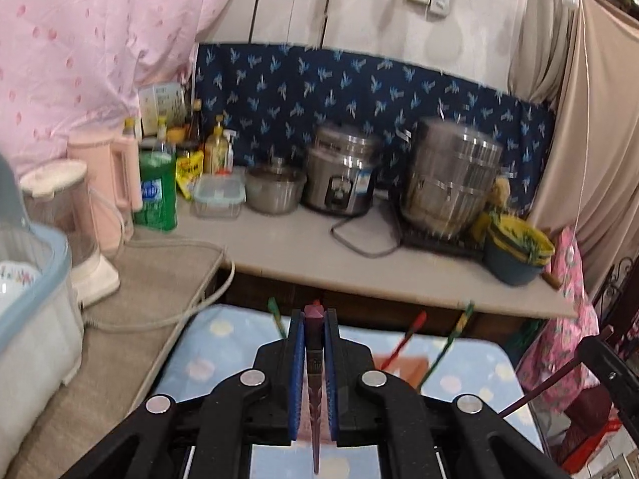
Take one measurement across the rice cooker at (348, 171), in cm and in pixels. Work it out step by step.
Physical size ≈ 21.3 cm
Edge pixels: (306, 164), (375, 176)
Size in pixels = √((375 - 306)² + (176 - 164)²) = 70 px
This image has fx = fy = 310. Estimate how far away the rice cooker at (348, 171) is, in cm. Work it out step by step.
Depth = focal length × physical size / size in pixels = 310 × 21.3 / 70 = 94.3 cm
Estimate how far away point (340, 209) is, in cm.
92.8
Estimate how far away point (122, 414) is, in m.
0.293
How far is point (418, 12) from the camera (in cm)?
92.4
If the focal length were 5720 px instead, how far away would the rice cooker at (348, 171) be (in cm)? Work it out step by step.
Depth = focal length × physical size / size in pixels = 5720 × 21.3 / 70 = 1740.5 cm
